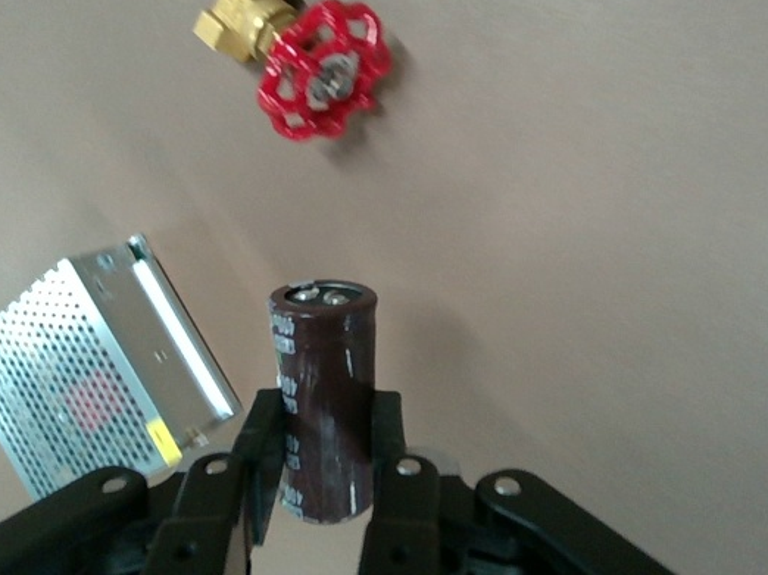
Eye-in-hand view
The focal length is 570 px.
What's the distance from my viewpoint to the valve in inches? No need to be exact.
roughly 7 inches
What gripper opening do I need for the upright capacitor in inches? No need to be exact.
roughly 1 inch
